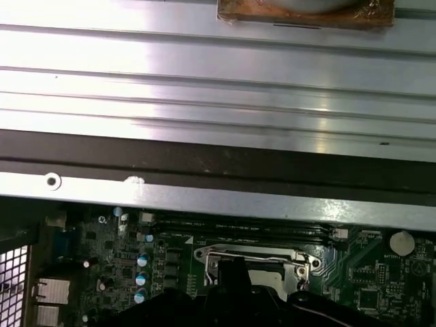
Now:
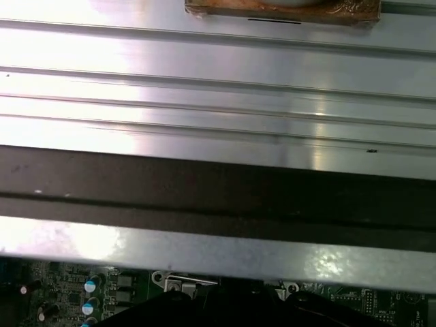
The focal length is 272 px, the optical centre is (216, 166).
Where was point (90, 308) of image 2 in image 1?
[143, 280]
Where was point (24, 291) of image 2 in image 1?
[86, 265]
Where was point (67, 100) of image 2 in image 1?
[109, 99]
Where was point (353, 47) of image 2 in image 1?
[367, 49]
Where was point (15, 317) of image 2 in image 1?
[79, 287]
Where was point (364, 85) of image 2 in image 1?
[376, 84]
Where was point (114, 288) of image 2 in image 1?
[161, 263]
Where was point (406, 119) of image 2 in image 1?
[413, 114]
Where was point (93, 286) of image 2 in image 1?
[145, 261]
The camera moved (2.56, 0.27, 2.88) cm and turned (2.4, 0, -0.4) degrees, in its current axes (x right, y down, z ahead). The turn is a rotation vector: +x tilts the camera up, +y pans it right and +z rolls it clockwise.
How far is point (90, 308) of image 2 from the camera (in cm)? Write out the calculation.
Match in image 1: (143, 280)
Lens distortion: small
Without the rotation = (143, 280) rotated by (-2.4, 0, 0.4) degrees = (141, 293)
Parallax in x = 141 − 90 = 51 px
Pixels from centre = 141 − 216 = -75 px
Depth = (focal length × move right − pixels from centre × move ahead) ÷ parallax = (272 × 2.56 − (-75) × 2.88) ÷ 51 = (696.32 − (-216)) ÷ 51 = 912.32 ÷ 51 = 17.9 cm
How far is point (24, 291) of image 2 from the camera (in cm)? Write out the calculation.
Match in image 1: (86, 265)
Lens distortion: small
Without the rotation = (86, 265) rotated by (-2.4, 0, 0.4) degrees = (83, 277)
Parallax in x = 83 − 24 = 59 px
Pixels from centre = 83 − 216 = -133 px
Depth = (focal length × move right − pixels from centre × move ahead) ÷ parallax = (272 × 2.56 − (-133) × 2.88) ÷ 59 = (696.32 − (-383.04)) ÷ 59 = 1079.36 ÷ 59 = 18.3 cm
